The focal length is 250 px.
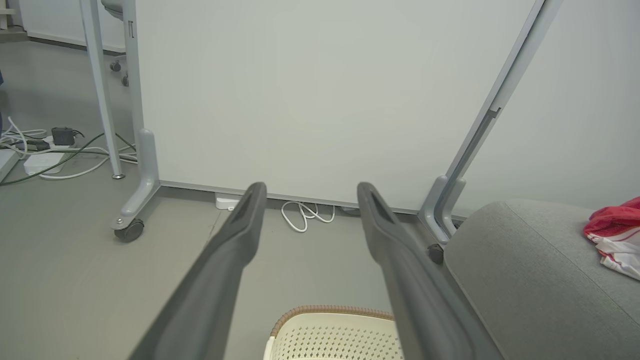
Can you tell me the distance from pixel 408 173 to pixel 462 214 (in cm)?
34.8

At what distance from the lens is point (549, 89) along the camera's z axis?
722 mm

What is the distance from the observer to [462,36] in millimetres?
629

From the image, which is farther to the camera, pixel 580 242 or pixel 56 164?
pixel 56 164

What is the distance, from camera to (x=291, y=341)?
1.449 feet

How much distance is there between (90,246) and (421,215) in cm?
102.5

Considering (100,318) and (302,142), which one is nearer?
(100,318)

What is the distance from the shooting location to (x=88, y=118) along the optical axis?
1.134 m

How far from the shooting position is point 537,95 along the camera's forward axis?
2.393ft

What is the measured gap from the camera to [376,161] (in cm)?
79.8

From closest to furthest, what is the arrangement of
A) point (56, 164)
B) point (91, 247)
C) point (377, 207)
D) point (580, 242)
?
1. point (377, 207)
2. point (580, 242)
3. point (91, 247)
4. point (56, 164)

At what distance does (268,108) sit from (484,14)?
612 millimetres

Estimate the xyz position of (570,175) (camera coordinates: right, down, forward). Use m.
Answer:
(0.965, 0.012, 0.910)

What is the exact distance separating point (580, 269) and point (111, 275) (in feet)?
3.075

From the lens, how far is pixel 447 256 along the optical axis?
0.656 m

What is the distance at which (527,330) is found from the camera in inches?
16.48

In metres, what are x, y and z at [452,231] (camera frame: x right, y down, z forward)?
(0.473, 0.212, 0.877)

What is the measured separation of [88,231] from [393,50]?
939 millimetres

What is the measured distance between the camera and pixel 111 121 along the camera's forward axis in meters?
0.773

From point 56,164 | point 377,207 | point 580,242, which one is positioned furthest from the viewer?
point 56,164

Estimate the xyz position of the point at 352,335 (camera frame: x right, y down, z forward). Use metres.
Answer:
(0.060, 0.313, 0.462)

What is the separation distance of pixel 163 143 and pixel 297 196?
1.424 feet

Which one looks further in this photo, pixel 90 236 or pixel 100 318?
pixel 90 236
